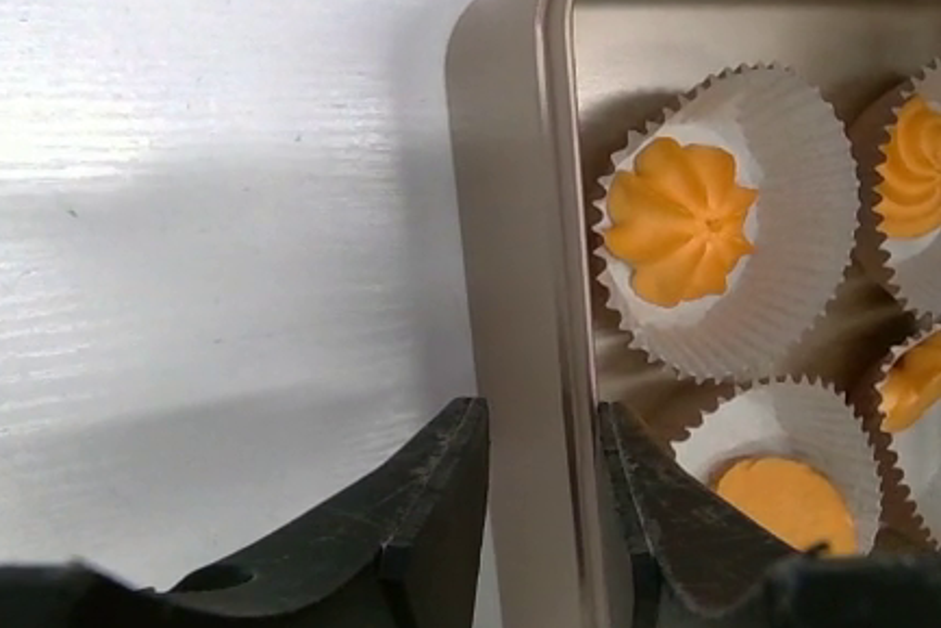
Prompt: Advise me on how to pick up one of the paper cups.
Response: Grip it lightly by its sides so the thin paper doesn't crush and the contents aren't smeared.

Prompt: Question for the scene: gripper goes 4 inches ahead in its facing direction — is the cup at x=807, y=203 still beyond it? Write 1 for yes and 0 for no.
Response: 0

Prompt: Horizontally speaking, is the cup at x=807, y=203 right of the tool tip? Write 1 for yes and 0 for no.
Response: 1

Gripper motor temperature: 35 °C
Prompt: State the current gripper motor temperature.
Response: 35 °C

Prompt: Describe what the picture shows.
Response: A dark gripper straddles the edge of a metal tray holding white pleated paper cups with orange piped or rounded pieces inside, on a pale surface.

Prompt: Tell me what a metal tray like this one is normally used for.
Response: It is normally used for baking food or for holding and carrying it.

